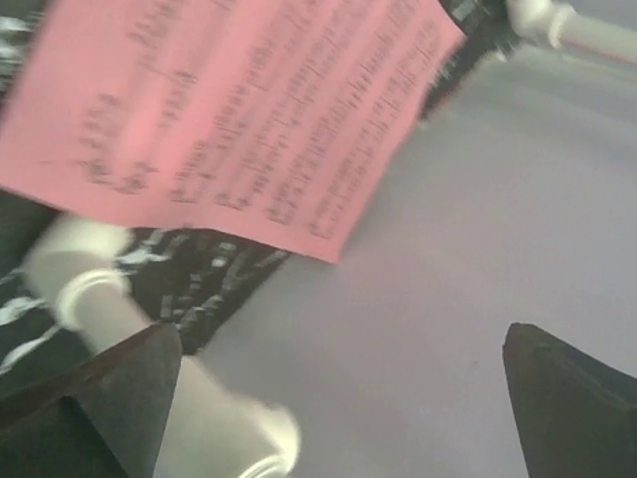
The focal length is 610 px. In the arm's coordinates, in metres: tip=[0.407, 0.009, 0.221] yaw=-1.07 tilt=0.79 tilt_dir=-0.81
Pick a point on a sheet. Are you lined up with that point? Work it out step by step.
Sheet: pixel (246, 38)
Going straight down, the gripper lands at: (19, 96)
Error right in the image ≈ 0.106 m
Error up in the image ≈ 0.004 m
Image right, in the arm's axes = (cos(yaw), sin(yaw)) = (cos(-1.07), sin(-1.07)) = (0.480, -0.877)
Image up, in the arm's axes = (-sin(yaw), cos(yaw)) = (0.877, 0.480)
Move = error right × image right + error up × image up = 0.106 × (0.480, -0.877) + 0.004 × (0.877, 0.480) = (0.054, -0.091) m
Goal = tip + move = (0.407, 0.009) + (0.054, -0.091) = (0.461, -0.082) m
Length of the move = √(0.054² + (-0.091)²) = 0.106 m
Lined up (within 0.02 m)? 0.106 ≥ 0.02, so no
